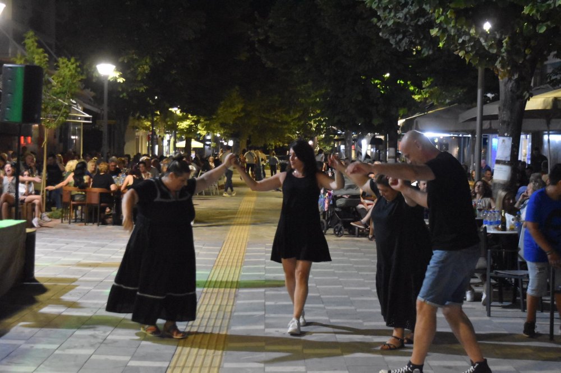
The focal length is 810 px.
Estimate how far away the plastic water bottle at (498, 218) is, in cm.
982.0
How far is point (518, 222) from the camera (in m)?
9.758
